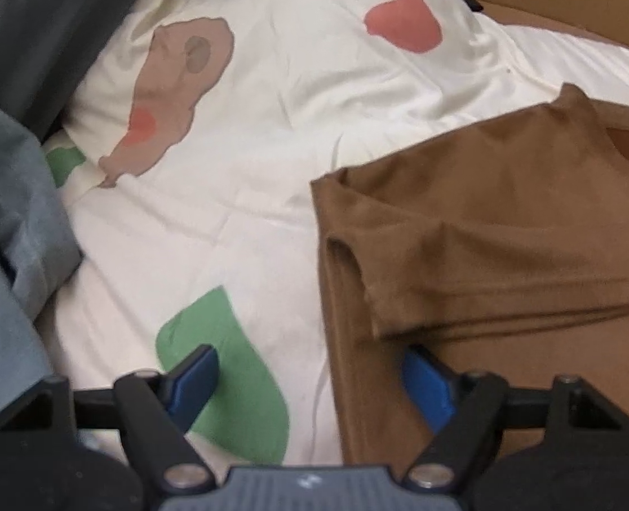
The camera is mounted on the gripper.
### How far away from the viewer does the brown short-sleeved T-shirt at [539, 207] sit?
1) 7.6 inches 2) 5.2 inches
1

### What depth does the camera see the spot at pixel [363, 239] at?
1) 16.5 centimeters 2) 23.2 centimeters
1

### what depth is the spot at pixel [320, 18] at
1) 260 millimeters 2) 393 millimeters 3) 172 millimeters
1

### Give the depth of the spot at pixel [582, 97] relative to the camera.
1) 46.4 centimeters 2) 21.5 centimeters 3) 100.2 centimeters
2

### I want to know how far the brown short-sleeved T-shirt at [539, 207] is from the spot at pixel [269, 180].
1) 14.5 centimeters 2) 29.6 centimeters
1

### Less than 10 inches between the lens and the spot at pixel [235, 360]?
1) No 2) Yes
2

